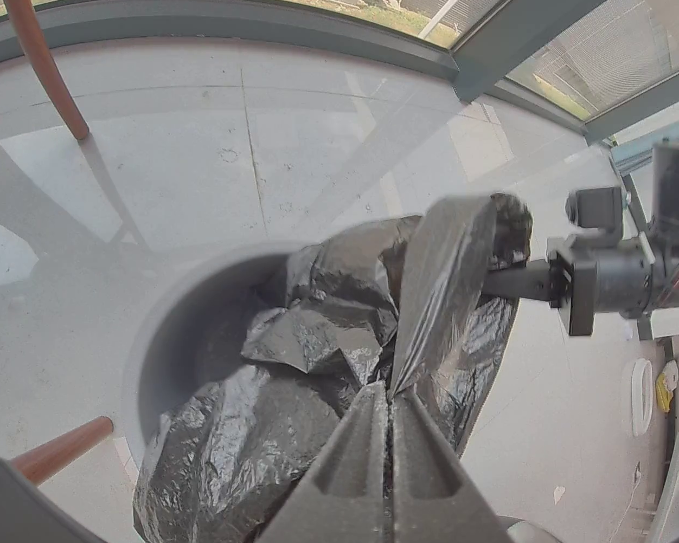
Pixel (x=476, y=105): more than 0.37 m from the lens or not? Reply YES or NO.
YES

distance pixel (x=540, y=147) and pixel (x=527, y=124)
roughly 0.112 m

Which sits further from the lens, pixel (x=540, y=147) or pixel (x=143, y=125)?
pixel (x=540, y=147)

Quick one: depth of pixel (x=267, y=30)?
roughly 0.461 m

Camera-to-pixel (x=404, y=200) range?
roughly 0.561 m

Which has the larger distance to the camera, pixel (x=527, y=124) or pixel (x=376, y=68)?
pixel (x=527, y=124)

